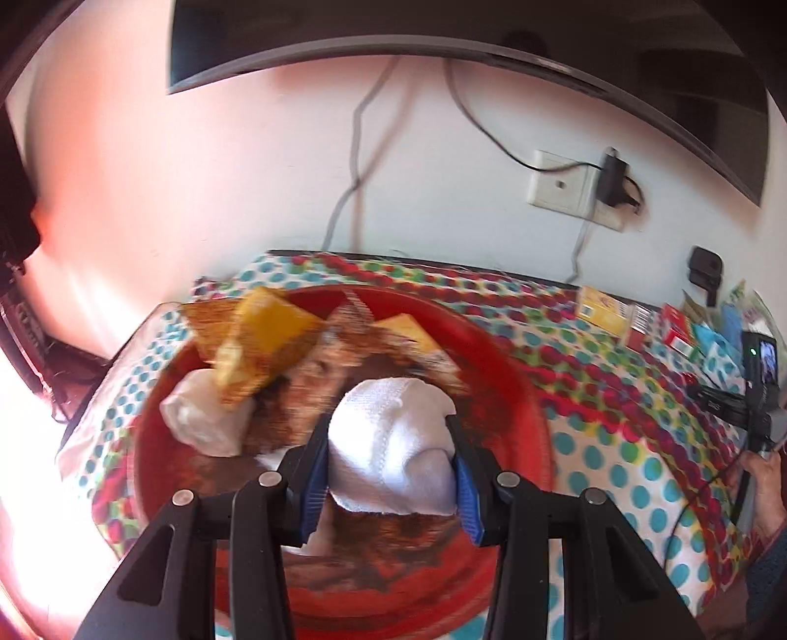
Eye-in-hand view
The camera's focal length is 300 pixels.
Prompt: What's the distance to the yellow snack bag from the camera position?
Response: Around 222 mm.

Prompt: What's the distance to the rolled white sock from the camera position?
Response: Around 90 mm.

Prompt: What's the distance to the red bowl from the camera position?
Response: Around 224 mm.

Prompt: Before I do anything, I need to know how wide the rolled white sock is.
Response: Around 42 mm.

